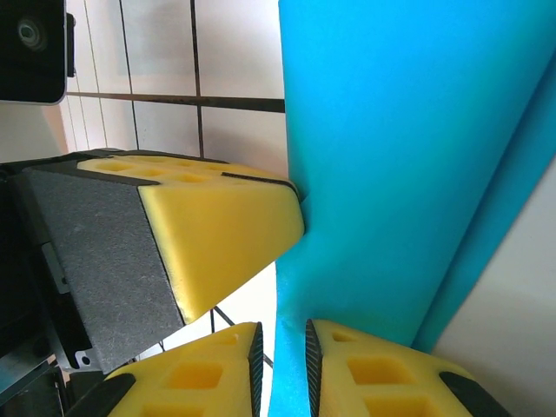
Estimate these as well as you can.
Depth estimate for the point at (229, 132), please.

0.129 m

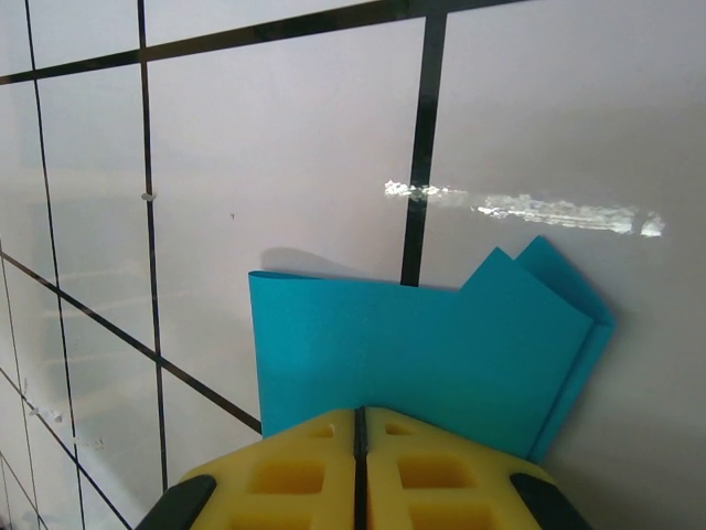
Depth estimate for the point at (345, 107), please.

0.085 m

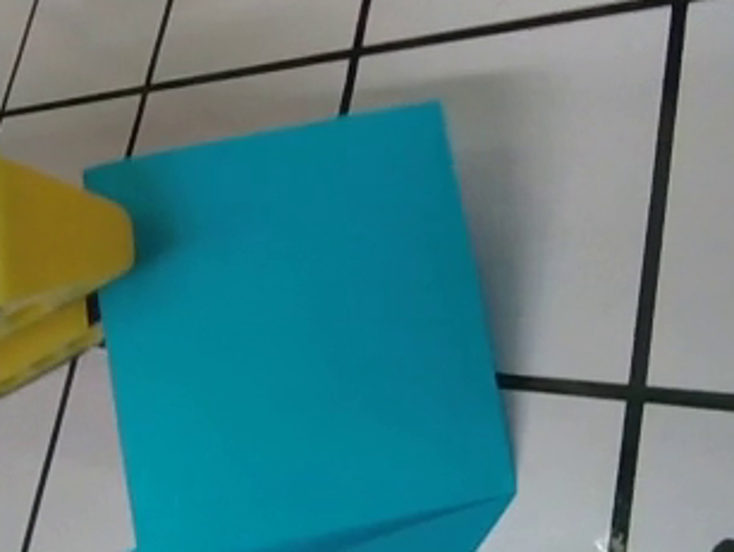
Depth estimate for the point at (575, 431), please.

0.223 m

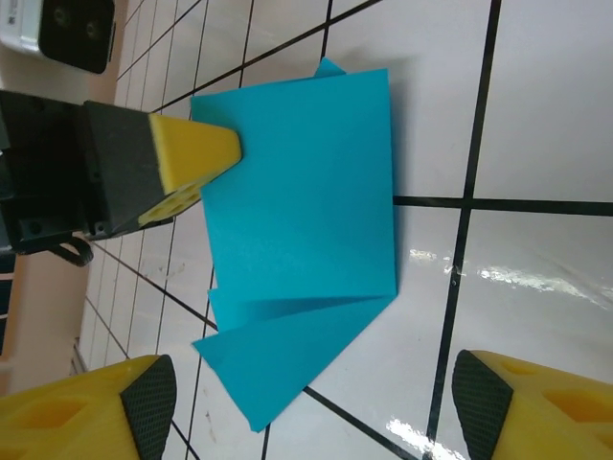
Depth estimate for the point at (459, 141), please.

0.144 m

